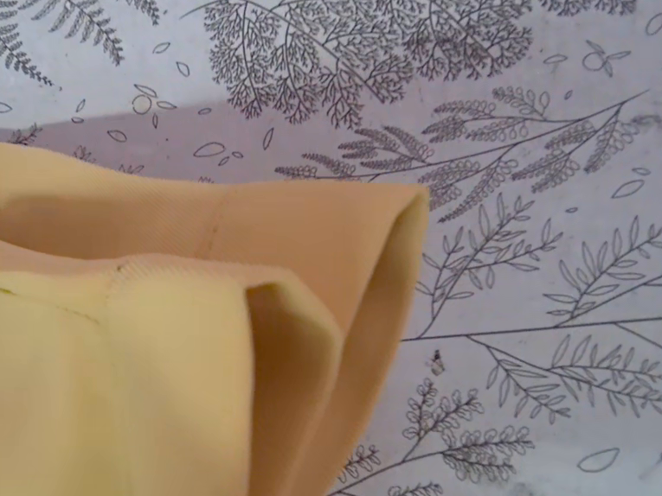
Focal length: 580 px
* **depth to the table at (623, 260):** 0.202 m.
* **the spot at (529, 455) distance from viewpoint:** 0.188 m.
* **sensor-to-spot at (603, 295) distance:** 0.199 m.
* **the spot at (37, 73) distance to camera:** 0.217 m.
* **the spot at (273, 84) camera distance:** 0.215 m.
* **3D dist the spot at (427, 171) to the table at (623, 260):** 0.062 m.
